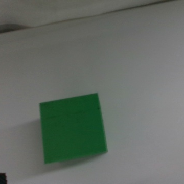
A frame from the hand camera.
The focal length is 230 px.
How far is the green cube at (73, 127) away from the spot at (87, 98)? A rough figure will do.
~3 cm
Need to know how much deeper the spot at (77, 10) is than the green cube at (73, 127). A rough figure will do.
Something like 5 cm.
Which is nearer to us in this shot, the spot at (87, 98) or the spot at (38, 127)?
The spot at (87, 98) is nearer.
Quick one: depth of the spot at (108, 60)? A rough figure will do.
The spot at (108, 60) sits about 26 cm away.
